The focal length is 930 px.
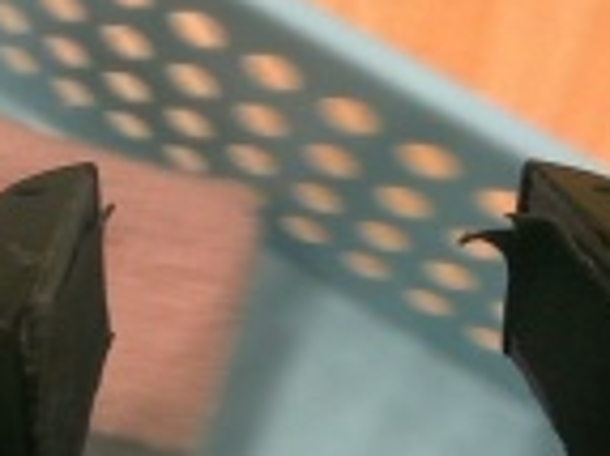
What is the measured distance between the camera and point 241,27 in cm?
15.3

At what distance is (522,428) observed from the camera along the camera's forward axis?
21.0 cm

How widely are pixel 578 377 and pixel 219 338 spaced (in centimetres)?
11.2

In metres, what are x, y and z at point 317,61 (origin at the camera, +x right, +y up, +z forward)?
(0.002, 0.026, 0.149)

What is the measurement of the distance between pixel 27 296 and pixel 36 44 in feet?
0.419

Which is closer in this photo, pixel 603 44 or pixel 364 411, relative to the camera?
pixel 364 411

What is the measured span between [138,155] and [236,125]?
4.1cm

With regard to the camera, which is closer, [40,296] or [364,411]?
[40,296]

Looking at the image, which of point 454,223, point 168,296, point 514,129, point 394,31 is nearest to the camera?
point 514,129

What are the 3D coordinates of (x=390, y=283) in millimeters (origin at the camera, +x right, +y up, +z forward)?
(18, -12, 198)

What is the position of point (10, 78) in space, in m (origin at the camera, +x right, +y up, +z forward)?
(-0.069, 0.035, 0.215)

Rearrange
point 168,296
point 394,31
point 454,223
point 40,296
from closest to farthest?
point 40,296 < point 454,223 < point 168,296 < point 394,31

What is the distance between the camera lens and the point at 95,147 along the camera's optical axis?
0.214 m

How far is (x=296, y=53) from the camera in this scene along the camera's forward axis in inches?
5.93

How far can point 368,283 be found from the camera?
20.3 cm

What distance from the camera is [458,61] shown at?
9.88 inches

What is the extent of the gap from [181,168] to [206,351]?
4.1 cm

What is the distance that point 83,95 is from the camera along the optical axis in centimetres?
20.2

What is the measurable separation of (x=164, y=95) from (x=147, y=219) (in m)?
0.030

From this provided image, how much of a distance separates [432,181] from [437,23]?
10.7cm

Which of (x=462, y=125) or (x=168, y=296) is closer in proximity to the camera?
(x=462, y=125)

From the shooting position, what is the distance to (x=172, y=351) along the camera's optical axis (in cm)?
19.3

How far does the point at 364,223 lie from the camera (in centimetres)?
18.3
